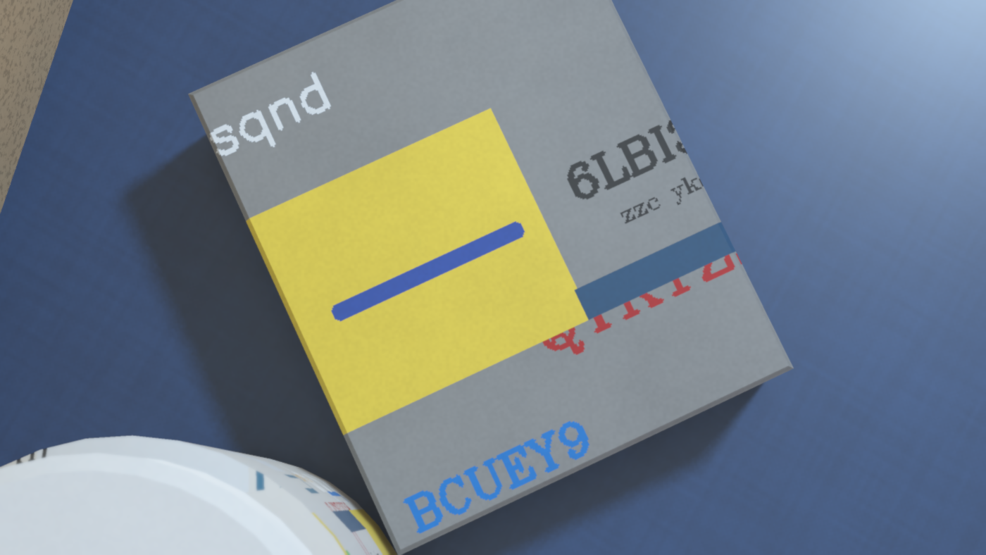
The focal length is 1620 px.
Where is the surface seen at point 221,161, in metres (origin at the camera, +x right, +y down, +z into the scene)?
(-0.047, -0.020, 0.279)

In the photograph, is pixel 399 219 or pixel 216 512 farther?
pixel 399 219

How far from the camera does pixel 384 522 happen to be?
27.1 centimetres

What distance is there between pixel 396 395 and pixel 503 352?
19 millimetres

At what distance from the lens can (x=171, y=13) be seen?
1.021 feet

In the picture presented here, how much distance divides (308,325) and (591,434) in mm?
51

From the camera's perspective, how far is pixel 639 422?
273mm

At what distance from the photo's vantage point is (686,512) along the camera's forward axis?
29.9cm

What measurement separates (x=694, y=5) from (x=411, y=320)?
3.44 inches

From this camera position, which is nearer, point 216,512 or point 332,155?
point 216,512

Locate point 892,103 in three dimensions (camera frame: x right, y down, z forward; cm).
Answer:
(7.6, -3.3, 31.0)

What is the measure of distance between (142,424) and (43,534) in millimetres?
118

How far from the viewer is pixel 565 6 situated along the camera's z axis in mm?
283

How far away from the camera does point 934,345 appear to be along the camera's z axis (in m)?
0.303

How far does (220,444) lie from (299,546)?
11.3 cm

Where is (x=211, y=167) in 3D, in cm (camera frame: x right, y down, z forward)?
(-5.3, -2.1, 30.7)

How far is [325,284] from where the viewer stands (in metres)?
0.276

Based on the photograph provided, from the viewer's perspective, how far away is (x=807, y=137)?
1.013 ft

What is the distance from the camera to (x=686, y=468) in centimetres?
30.0
